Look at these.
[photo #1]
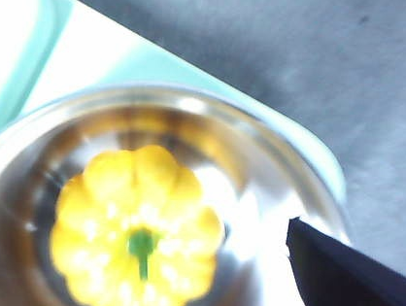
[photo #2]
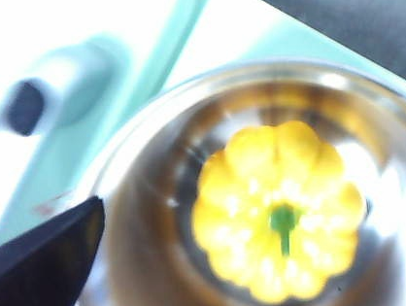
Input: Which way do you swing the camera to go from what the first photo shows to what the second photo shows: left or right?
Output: left
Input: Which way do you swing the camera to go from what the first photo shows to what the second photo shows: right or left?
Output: left
